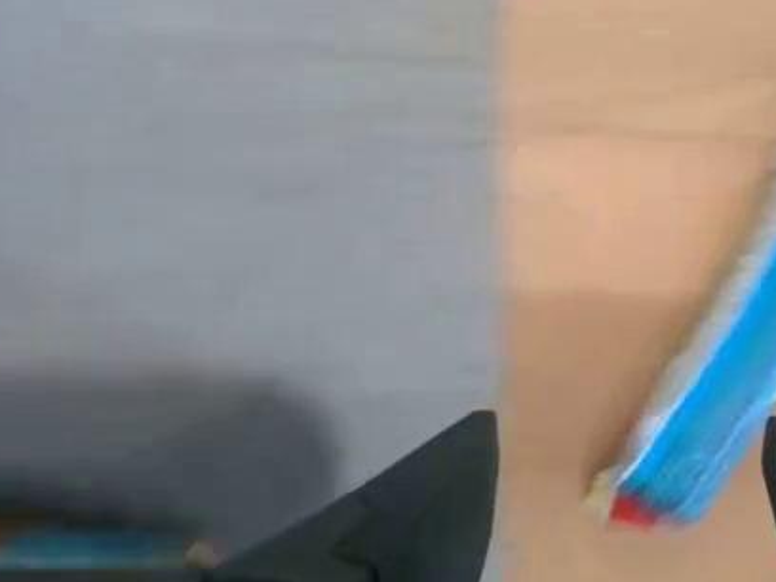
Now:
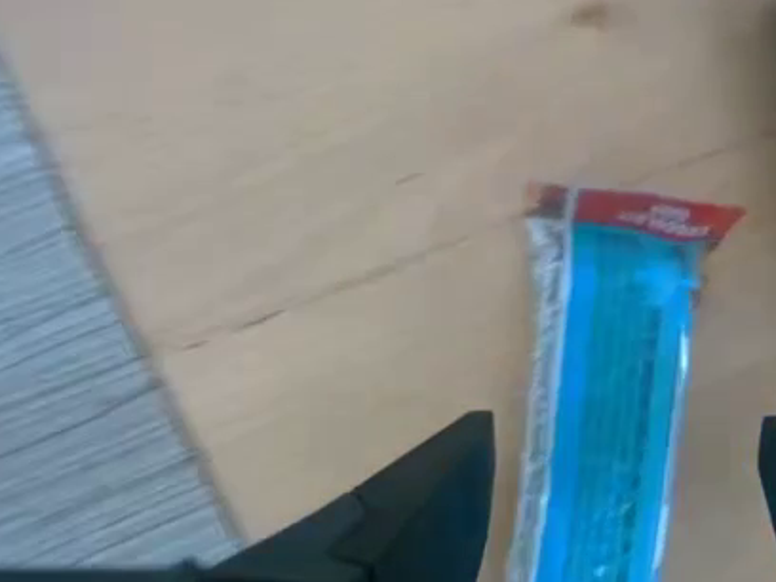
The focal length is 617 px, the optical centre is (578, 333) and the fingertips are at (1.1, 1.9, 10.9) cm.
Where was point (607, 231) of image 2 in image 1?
out of view
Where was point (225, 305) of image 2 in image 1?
[567, 110]
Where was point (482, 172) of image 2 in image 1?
[771, 100]
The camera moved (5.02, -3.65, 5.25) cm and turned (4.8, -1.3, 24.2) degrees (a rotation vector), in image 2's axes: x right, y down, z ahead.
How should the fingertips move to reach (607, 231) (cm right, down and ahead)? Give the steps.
Same point in image 1: out of view, so can't triangulate
Depth by eye ~ 12.8 cm
Right of the camera = (x - centre x) * depth / focal length = (607 - 578) * 12.8 / 617 = 0.6 cm
Down from the camera = (y - centre y) * depth / focal length = (231 - 333) * 12.8 / 617 = -2.1 cm
Offset = (right, down, depth) - fingertips = (0.6, -2.1, 12.8) - (1.1, 1.9, 10.9) = (-0.5, -4.0, 1.9) cm
If I closed now, would that point be between the fingertips? no
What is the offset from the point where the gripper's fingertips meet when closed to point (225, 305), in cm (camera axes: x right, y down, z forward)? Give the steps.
Same point in image 1: (567, 110)
Lens distortion: small
Corrected for the turn = (567, 110) rotated by (-4.8, 1.3, -24.2) degrees = (503, 186)
Shift in x = 503 - 225 = 278 px
Pixels from centre = 503 - 578 = -75 px
Depth = (focal length * move right - pixels from centre * move ahead) / shift = (617 * 5.02 - (-75) * 5.25) / 278 = (3097.34 - (-393.75)) / 278 = 3491.09 / 278 = 12.6 cm
Right of the camera = (x - centre x) * depth / focal length = (225 - 578) * 12.6 / 617 = -7.2 cm
Down from the camera = (y - centre y) * depth / focal length = (305 - 333) * 12.6 / 617 = -0.6 cm
Offset = (right, down, depth) - fingertips = (-7.2, -0.6, 12.6) - (1.1, 1.9, 10.9) = (-8.3, -2.5, 1.7) cm
If I closed now, would that point be between the fingertips? no
